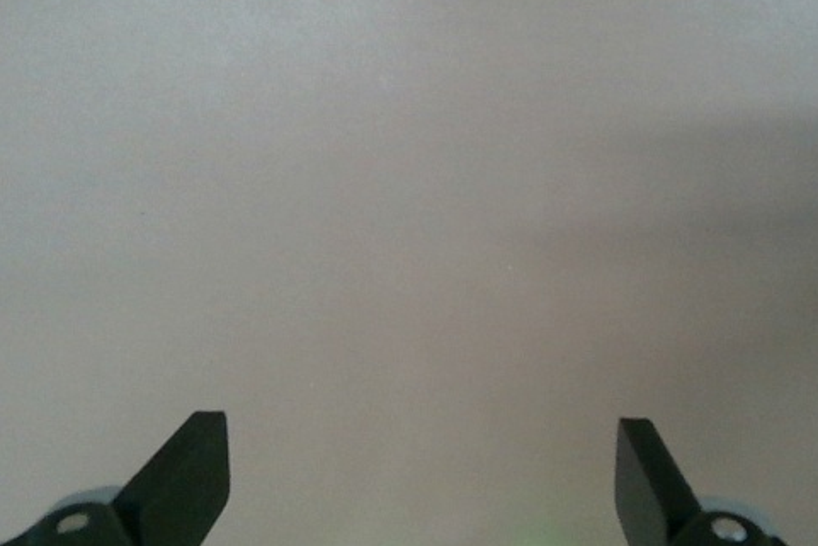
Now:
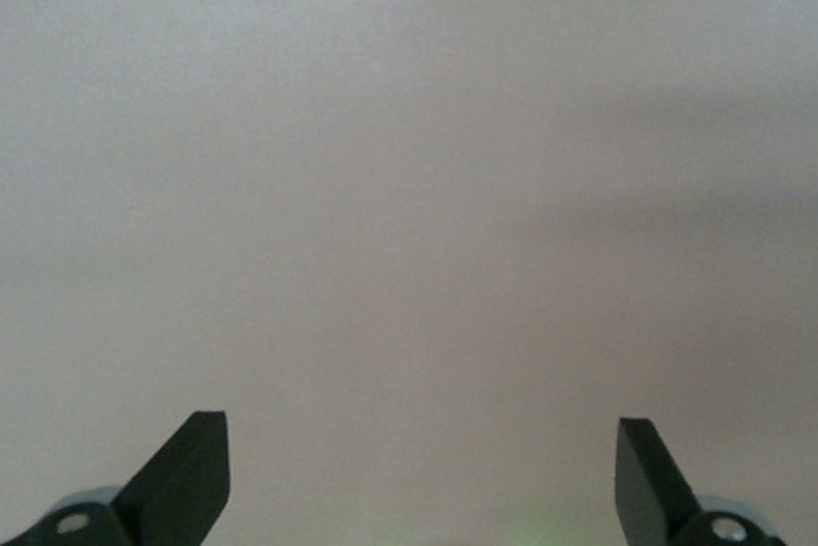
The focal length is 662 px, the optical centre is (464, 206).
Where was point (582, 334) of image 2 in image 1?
[581, 340]
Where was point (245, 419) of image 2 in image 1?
[245, 420]
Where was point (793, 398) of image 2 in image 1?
[787, 405]
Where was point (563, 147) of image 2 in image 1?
[564, 157]
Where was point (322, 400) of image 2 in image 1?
[326, 404]
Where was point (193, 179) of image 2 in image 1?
[205, 186]
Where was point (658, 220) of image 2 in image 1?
[656, 229]
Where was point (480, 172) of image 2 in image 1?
[483, 181]
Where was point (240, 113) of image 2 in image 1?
[252, 122]
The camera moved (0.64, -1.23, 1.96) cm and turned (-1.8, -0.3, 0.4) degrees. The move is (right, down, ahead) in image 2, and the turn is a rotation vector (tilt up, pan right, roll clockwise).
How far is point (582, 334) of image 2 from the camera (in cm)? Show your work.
Match in image 1: (581, 340)
Lens distortion: small
Without the rotation = (581, 340) rotated by (1.8, 0.3, -0.4) degrees = (585, 318)
Disparity in y = 318 - 334 = -16 px
Pixels from centre = 318 - 206 = 112 px
Depth = (focal length * move down - pixels from centre * move ahead) / disparity = (662 * (-1.23) - 112 * 1.96) / (-16) = (-814.26 - 219.52) / (-16) = -1033.78 / (-16) = 64.6 cm
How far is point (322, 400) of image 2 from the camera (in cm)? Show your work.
Match in image 1: (326, 404)
Lens distortion: small
Without the rotation = (326, 404) rotated by (1.8, 0.3, -0.4) degrees = (332, 382)
Disparity in y = 382 - 400 = -18 px
Pixels from centre = 382 - 206 = 176 px
Depth = (focal length * move down - pixels from centre * move ahead) / disparity = (662 * (-1.23) - 176 * 1.96) / (-18) = (-814.26 - 344.96) / (-18) = -1159.22 / (-18) = 64.4 cm
